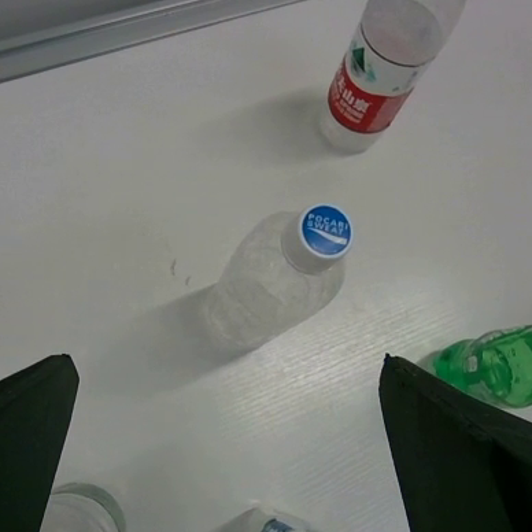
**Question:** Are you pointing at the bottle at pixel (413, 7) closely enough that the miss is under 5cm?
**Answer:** Nope

